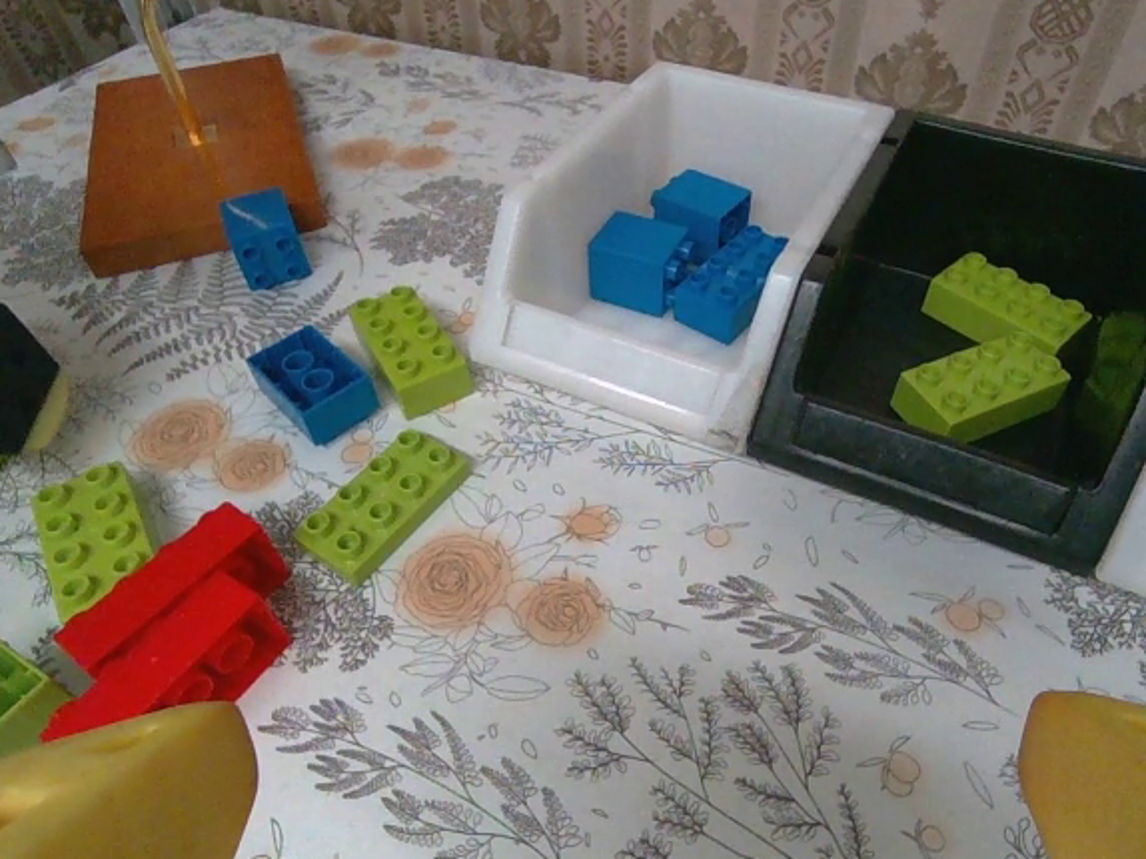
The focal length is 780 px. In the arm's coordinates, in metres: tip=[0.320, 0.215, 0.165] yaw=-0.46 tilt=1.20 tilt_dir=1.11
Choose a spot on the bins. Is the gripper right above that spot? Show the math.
Bins: at (585, 352)
Where the gripper would land: below the picture
Error right in the picture ≈ -0.017 m
Error up in the picture ≈ 0.197 m
Picture right, in the arm's axes = (cos(yaw), sin(yaw)) = (cos(-0.46), sin(-0.46)) = (0.896, -0.444)
Picture up, in the arm's axes = (-sin(yaw), cos(yaw)) = (0.444, 0.896)
Move = error right × picture right + error up × picture up = -0.017 × (0.896, -0.444) + 0.197 × (0.444, 0.896) = (0.072, 0.184) m
New position = tip + move = (0.320, 0.215) + (0.072, 0.184) = (0.392, 0.399) m
Length of the move = √(0.072² + 0.184²) = 0.198 m
Lined up (within 0.02 m)? 0.198 ≥ 0.02, so no
